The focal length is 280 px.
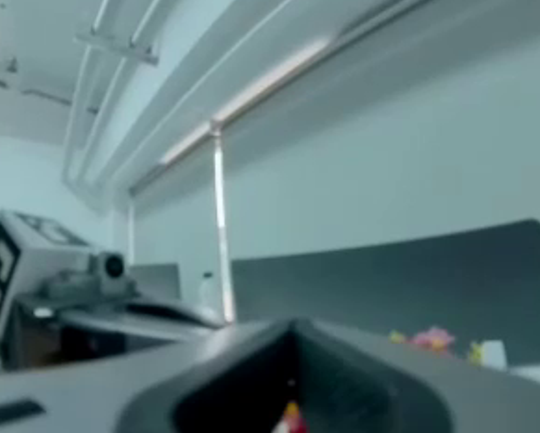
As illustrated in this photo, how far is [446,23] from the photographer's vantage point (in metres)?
0.69

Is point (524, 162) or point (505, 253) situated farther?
point (524, 162)

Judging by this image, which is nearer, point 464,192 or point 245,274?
point 464,192

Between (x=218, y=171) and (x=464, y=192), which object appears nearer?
(x=464, y=192)

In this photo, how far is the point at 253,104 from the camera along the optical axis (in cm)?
151.5

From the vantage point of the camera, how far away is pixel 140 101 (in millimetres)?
2129

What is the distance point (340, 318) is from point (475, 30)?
92.6 centimetres

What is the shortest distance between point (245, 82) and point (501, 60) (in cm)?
124.7

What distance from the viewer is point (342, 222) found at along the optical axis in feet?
3.41

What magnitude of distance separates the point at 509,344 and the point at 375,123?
789 millimetres

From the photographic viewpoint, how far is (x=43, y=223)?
0.20 m

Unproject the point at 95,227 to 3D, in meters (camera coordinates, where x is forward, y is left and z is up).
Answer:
(4.360, 2.948, -0.227)

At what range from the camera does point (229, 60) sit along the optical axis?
52.17 inches

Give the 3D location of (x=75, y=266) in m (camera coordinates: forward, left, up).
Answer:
(0.192, 0.149, -0.040)

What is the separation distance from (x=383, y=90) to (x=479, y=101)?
13.65 inches

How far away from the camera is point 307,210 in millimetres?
1186

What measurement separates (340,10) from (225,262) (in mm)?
1459

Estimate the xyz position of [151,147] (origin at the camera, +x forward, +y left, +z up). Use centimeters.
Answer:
(254.1, 115.0, 64.6)

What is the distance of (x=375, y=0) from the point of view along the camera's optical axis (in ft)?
2.75

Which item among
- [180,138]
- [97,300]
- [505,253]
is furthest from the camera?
[180,138]

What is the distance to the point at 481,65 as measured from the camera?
0.62 meters

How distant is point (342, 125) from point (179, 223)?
65.51 inches

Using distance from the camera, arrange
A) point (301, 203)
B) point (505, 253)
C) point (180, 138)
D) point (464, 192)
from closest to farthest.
point (505, 253), point (464, 192), point (301, 203), point (180, 138)
